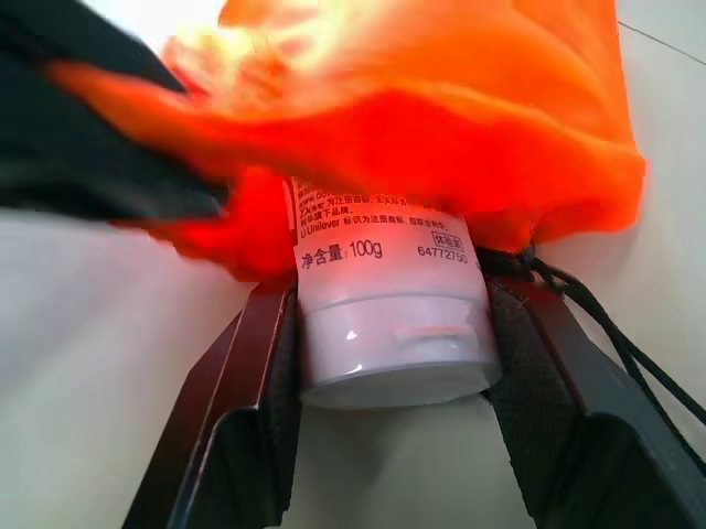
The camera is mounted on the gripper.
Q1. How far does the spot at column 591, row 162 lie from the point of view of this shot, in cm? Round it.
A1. Estimated at 8 centimetres.

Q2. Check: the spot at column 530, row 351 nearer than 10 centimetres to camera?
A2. Yes.

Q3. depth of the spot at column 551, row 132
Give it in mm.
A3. The camera is 77 millimetres from the spot at column 551, row 132.

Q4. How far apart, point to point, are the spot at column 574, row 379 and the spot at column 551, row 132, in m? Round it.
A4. Approximately 0.04 metres.

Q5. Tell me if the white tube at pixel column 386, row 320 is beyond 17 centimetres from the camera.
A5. No.

